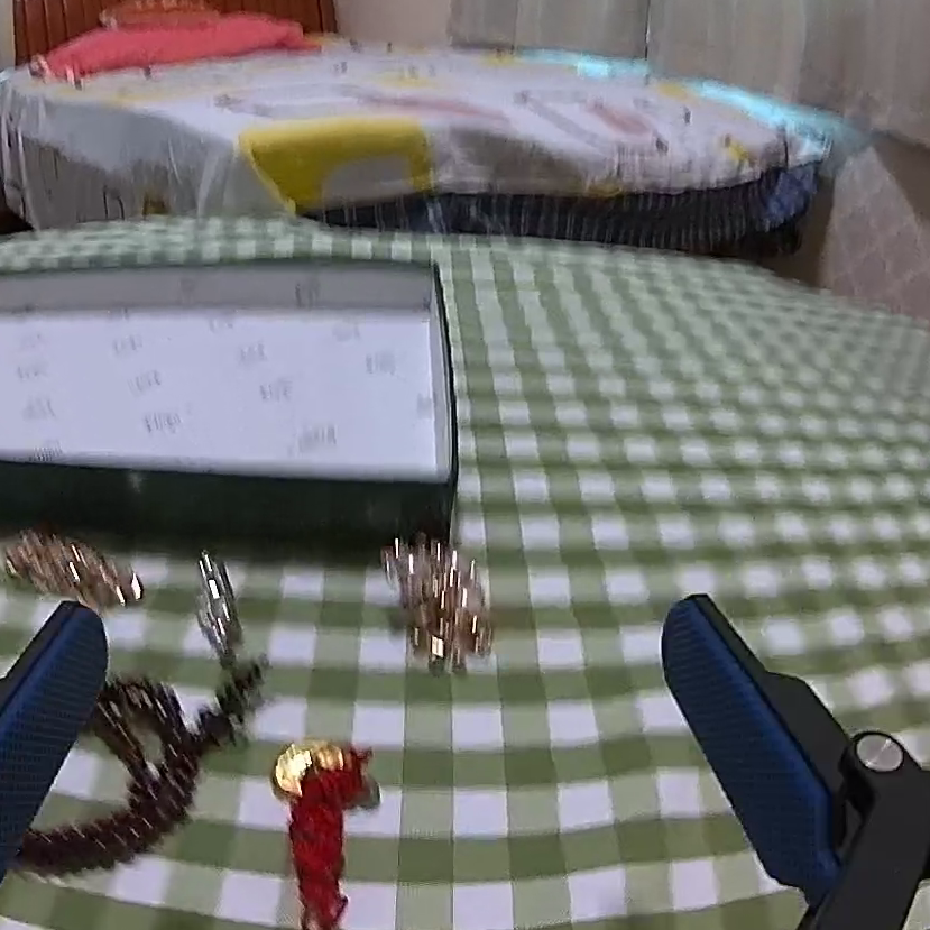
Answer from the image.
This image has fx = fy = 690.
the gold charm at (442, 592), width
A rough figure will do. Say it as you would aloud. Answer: Three centimetres.
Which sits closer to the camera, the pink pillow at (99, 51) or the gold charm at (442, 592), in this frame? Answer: The gold charm.
